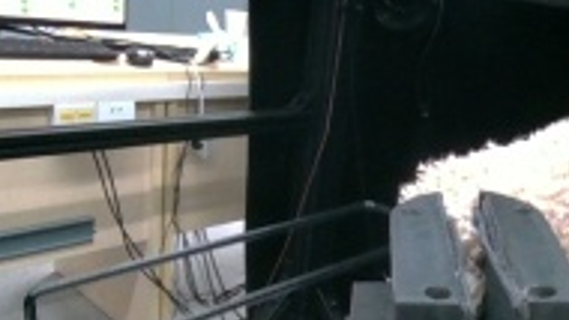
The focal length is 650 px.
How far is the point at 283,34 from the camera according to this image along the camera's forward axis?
1.372m

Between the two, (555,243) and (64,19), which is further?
(64,19)

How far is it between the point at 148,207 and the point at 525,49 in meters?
0.927

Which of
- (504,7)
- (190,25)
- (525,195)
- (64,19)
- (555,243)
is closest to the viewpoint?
(555,243)

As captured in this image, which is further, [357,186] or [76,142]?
[357,186]

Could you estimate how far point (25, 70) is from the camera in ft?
4.595

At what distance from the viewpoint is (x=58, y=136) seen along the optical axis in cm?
107.6

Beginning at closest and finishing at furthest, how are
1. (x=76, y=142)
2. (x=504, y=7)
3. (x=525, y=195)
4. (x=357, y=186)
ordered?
1. (x=525, y=195)
2. (x=76, y=142)
3. (x=504, y=7)
4. (x=357, y=186)

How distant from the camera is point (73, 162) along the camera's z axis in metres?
1.474

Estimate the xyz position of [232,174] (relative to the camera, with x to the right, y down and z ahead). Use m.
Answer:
(-0.127, 0.041, 1.712)

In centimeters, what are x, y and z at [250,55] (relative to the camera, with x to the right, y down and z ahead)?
(-6.3, -20.9, 136.6)

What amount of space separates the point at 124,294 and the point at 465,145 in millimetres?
1006

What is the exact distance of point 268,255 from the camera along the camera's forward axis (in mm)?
1575

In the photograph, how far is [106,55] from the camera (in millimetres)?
1579

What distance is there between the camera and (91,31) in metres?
1.731

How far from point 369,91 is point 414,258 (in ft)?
4.481

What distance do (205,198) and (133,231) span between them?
0.193m

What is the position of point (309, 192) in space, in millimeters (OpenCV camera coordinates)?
(59, 72, 1415)

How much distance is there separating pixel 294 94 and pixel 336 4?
0.703 feet

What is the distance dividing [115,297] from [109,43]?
0.677 meters

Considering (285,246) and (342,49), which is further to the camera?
(285,246)

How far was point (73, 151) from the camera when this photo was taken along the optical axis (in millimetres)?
1102

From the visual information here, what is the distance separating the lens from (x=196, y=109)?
5.252ft
